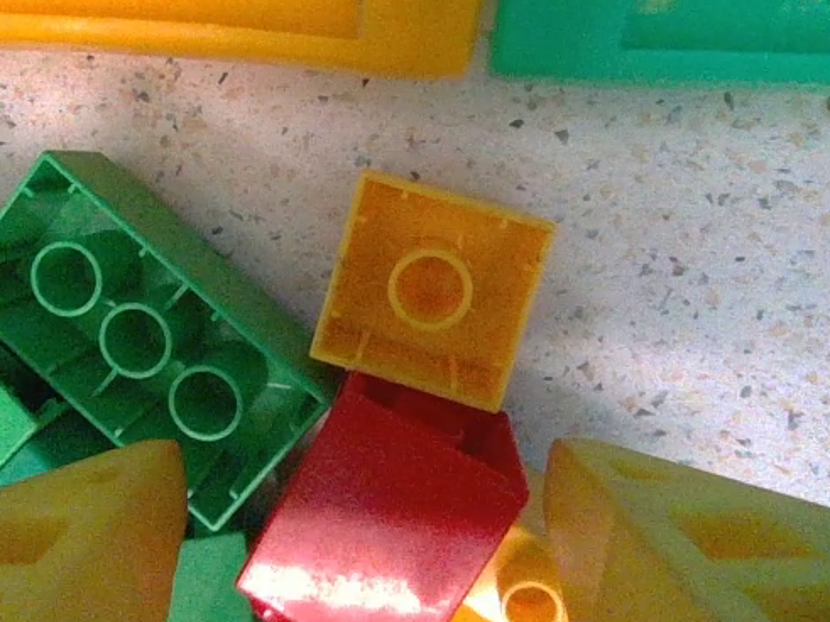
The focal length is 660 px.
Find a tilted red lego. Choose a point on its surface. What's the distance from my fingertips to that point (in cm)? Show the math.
Where the fingertips would meet: pixel (364, 474), depth ~ 9.3 cm
Tilted red lego: pixel (394, 509), depth ~ 10.0 cm
Ahead = object depth - fingertip depth = 10.0 - 9.3 = 0.7 cm
Right of the fingertips ~ 0.5 cm
Down from the fingertips ~ 0.8 cm
Straight-line distance = sqrt(ahead**2 + right**2 + down**2) = sqrt(0.7**2 + 0.5**2 + 0.8**2) = 1.2 cm
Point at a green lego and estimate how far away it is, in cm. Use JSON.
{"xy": [134, 332], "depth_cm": 11.5}
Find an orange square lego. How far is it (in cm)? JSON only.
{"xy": [435, 291], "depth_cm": 10.8}
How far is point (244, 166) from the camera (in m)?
0.129
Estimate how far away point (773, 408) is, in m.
0.121
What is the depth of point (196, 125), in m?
0.129
